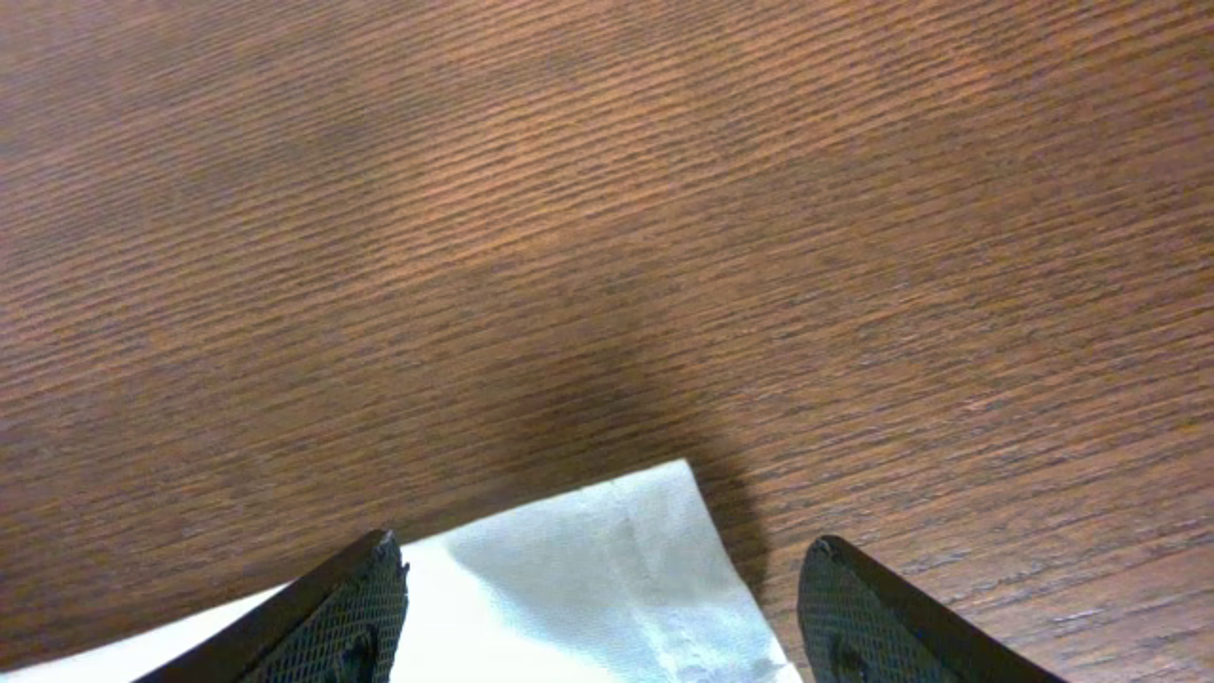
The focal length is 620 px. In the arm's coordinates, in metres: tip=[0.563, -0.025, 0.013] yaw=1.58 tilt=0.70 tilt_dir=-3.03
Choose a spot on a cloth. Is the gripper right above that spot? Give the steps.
Cloth: at (583, 589)
Going straight down, the gripper lands at: (609, 556)
Error right in the image ≈ -0.005 m
Error up in the image ≈ -0.005 m
Image right, in the arm's axes = (cos(yaw), sin(yaw)) = (cos(1.58), sin(1.58)) = (-0.009, 1.000)
Image up, in the arm's axes = (-sin(yaw), cos(yaw)) = (-1.000, -0.009)
Move = error right * image right + error up * image up = -0.005 * (-0.009, 1.000) + (-0.005) * (-1.000, -0.009) = (0.005, -0.005) m
New position = tip + move = (0.563, -0.025) + (0.005, -0.005) = (0.568, -0.030) m
Distance to move = sqrt(0.005^2 + (-0.005)^2) = 0.007 m
Lined up (within 0.02 m)? 0.007 < 0.02, so yes
